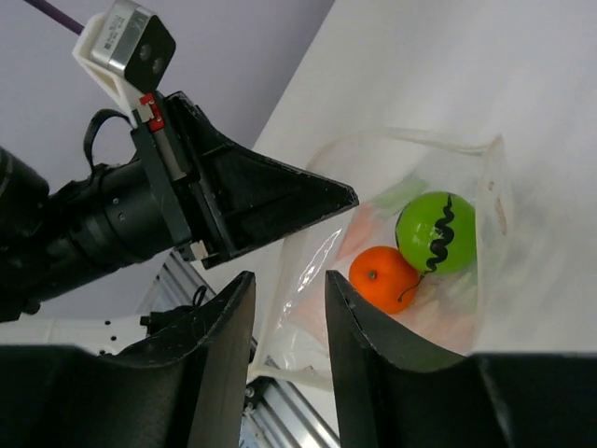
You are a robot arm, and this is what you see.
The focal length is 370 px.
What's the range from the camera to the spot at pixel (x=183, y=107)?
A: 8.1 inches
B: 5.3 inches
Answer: A
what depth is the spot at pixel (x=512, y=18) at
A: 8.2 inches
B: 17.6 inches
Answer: B
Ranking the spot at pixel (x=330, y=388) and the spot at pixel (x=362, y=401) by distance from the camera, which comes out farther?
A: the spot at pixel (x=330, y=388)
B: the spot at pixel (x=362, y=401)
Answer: A
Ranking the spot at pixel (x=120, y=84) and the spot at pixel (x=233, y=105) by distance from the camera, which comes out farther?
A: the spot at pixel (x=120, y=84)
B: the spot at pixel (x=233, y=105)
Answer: B
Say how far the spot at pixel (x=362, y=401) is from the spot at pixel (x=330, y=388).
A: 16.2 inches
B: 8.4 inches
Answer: A
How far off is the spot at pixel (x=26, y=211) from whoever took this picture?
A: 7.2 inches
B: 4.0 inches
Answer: A
